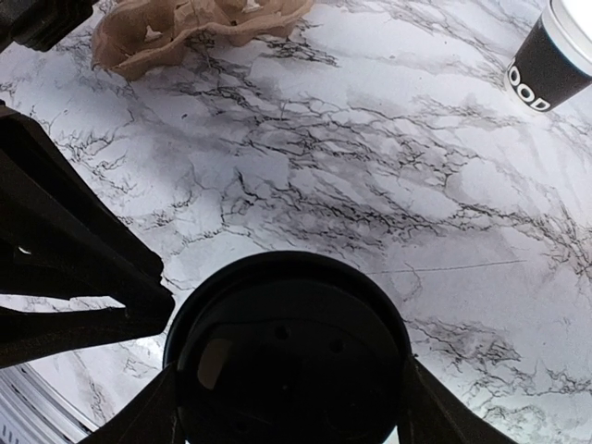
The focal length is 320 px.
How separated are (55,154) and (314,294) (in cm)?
9.7

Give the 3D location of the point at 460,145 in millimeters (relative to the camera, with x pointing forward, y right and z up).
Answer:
(247, 151, 64)

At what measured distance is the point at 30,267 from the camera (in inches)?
3.46

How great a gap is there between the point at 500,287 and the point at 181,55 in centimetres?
35.1

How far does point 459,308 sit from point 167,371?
0.218m

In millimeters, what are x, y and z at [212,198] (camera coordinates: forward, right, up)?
(241, -58, 16)

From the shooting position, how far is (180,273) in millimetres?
229

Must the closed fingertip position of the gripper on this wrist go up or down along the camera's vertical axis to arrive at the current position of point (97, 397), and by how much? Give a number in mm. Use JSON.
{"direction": "down", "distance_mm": 98}

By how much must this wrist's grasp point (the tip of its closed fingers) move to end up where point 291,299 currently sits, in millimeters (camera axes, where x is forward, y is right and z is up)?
(2, 0, 27)

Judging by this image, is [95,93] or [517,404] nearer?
[517,404]

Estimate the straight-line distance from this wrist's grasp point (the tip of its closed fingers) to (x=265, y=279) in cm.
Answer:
3.4

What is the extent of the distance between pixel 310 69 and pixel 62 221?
25.3 centimetres

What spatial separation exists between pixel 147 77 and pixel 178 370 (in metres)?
0.278

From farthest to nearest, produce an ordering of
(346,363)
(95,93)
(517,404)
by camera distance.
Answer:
1. (95,93)
2. (517,404)
3. (346,363)

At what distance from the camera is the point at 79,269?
68 millimetres

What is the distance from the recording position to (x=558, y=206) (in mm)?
234

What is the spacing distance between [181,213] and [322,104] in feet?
0.479

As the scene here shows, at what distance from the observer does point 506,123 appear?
25.3 cm

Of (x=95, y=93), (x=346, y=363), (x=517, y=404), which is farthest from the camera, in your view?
(x=95, y=93)

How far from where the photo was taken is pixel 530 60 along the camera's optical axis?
21.0cm

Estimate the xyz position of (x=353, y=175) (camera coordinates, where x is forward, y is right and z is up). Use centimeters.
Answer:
(24.3, 5.1, 3.4)

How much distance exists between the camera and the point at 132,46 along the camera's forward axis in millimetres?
268

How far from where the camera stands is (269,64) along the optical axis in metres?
0.267

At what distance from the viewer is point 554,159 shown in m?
0.244

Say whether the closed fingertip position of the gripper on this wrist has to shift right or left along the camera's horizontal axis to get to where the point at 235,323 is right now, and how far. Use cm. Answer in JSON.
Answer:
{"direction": "left", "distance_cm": 1.7}

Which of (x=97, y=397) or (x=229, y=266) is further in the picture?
(x=97, y=397)

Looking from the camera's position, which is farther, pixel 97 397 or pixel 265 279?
pixel 97 397
